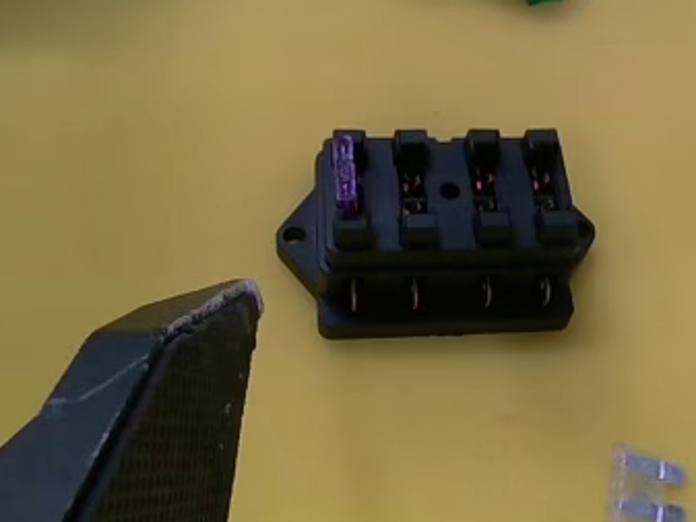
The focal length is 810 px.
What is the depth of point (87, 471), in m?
0.061
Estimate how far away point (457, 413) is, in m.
0.193
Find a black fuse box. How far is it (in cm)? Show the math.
Position in the image: (424, 234)
Opposite edges: (277, 234), (593, 234)
Span in the image = 593 − 277 = 316 px
Physical span ≈ 7.9 cm
Depth = focal length × physical span ÷ span in the image = 810 × 7.9 ÷ 316 = 20.2 cm
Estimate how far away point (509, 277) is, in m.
0.200
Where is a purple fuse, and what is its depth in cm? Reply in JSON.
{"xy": [345, 149], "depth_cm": 19.4}
